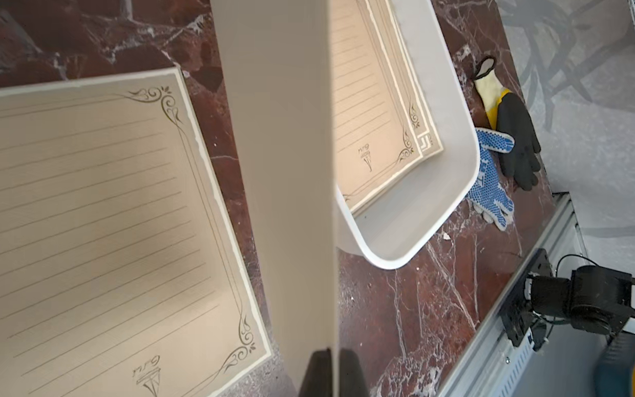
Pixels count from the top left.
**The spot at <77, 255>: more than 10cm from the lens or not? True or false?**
True.

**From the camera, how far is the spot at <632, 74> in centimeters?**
Somewhere near 62.3cm.

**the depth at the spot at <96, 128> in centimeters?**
It's roughly 26.0cm from the lens.

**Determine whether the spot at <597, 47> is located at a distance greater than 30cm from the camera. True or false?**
True.

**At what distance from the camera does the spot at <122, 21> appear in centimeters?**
Looks like 27.3cm.

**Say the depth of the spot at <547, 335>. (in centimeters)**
It's roughly 64.7cm from the lens.

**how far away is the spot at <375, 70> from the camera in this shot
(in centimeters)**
42.9cm or so.

